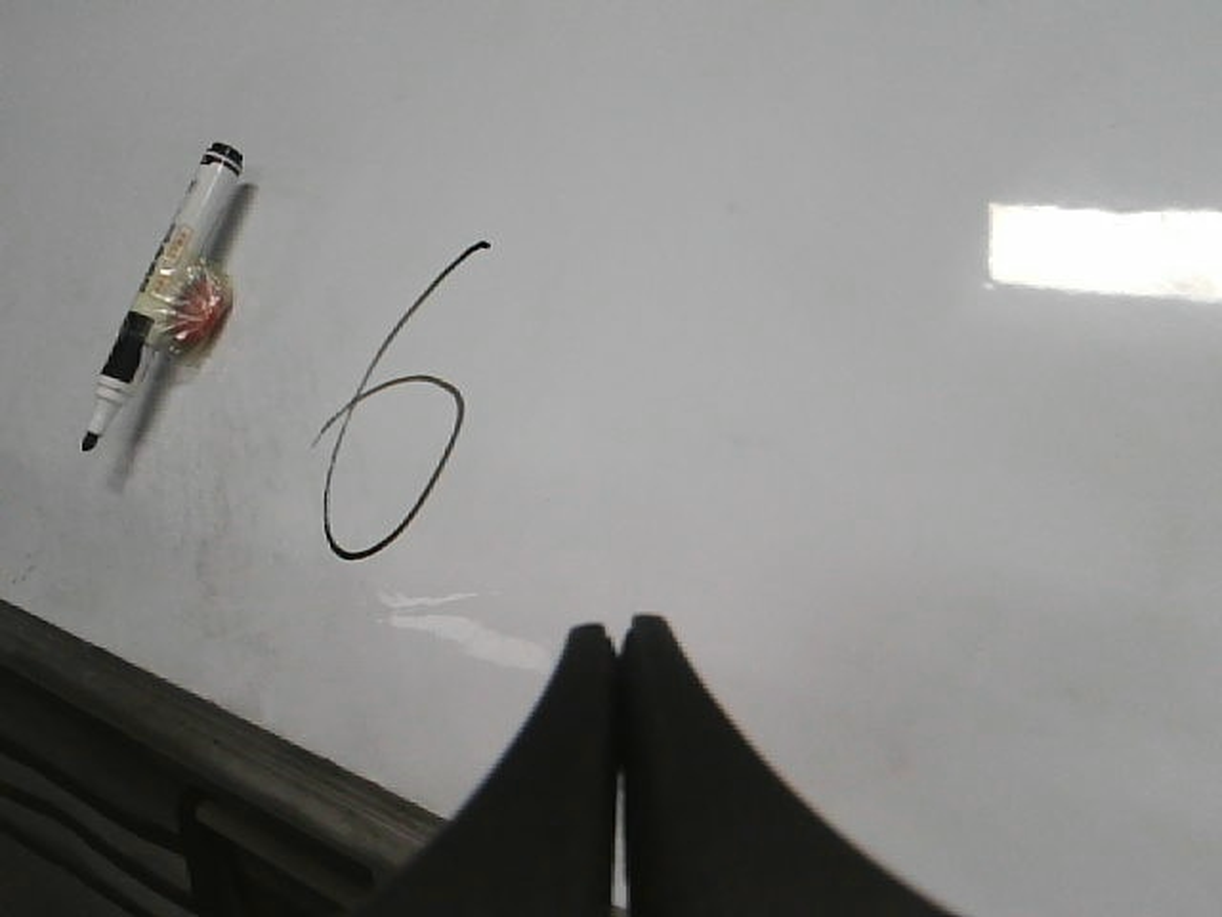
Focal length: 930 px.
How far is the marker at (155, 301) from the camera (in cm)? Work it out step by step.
Real size ≈ 14.0 cm
Opposite edges: (83, 450), (231, 148)
Size in pixels = √((231 − 83)² + (450 − 148)²) = 336 px
Depth = focal length × real size / size in pixels = 930 × 14.0 / 336 = 38.8 cm
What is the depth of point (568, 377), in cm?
31.0
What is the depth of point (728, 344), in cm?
28.4
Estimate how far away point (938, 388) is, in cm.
25.1
